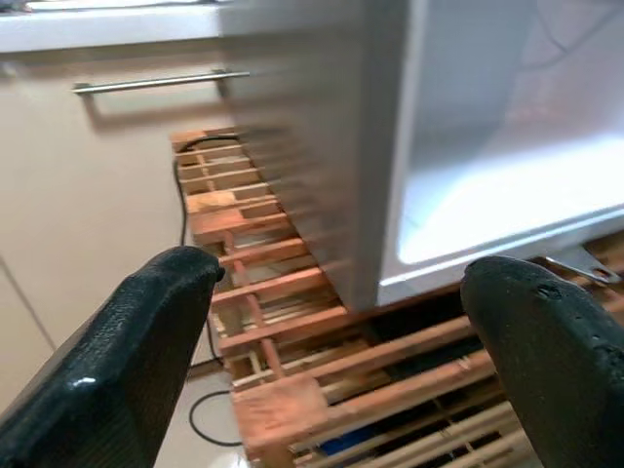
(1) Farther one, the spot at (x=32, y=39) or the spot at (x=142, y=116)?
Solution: The spot at (x=142, y=116).
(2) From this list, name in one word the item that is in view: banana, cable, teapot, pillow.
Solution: Cable
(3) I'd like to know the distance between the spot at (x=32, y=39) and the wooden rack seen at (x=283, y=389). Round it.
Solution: 20 in.
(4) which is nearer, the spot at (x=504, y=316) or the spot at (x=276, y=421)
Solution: The spot at (x=504, y=316).
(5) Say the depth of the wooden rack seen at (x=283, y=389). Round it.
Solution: 9 in.
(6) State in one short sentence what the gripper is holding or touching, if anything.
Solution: The gripper does not appear to be holding anything between its fingers.
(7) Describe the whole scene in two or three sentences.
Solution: A slatted wooden rack stands beside pale cabinetry, with a grey, box-like metal object with an open front resting on top of it. A black cable runs down the side of the rack, and a cabinet with a metal bar handle is on the left. Two dark gripper fingers reach in from the bottom of the view.
